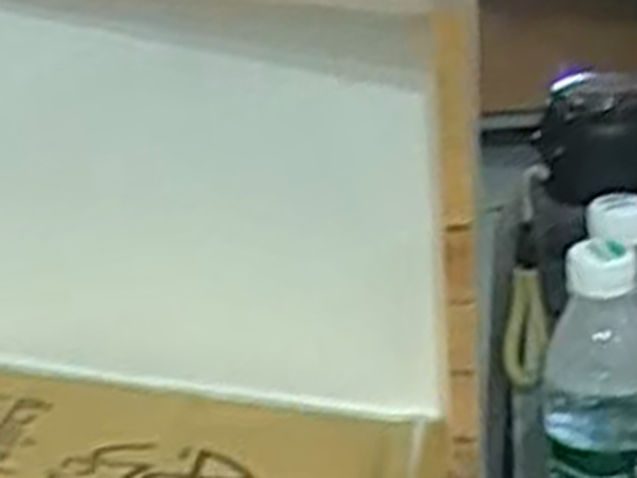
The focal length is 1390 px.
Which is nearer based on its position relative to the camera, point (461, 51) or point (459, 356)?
point (461, 51)

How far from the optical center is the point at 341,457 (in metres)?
0.737

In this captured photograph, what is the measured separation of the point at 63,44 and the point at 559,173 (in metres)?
0.281

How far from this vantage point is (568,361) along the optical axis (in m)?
0.699

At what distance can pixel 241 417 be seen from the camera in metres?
0.781

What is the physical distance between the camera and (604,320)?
0.699 metres

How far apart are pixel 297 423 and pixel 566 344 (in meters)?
0.167

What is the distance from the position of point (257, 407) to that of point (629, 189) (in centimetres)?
24.1

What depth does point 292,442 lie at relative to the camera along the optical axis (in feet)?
2.477

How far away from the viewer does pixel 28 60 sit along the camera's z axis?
2.474 ft

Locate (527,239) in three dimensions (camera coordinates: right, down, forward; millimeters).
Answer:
(122, 1, 807)

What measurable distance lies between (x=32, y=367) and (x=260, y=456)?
161 mm

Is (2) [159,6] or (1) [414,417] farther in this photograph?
(1) [414,417]

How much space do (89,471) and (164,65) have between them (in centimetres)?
21.4

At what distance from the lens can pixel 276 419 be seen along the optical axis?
780 mm

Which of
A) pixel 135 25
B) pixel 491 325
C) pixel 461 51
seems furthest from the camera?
pixel 491 325

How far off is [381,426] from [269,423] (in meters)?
0.063

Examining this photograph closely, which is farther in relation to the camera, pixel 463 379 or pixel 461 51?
pixel 463 379

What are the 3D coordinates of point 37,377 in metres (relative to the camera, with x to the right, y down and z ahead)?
(-0.160, 0.079, 0.797)

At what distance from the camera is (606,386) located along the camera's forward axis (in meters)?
0.688

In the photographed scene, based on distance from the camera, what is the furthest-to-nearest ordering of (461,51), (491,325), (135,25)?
(491,325)
(135,25)
(461,51)

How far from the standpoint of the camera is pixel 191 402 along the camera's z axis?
79.2 cm

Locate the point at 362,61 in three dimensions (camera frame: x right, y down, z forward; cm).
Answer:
(2.2, -8.9, 69.6)
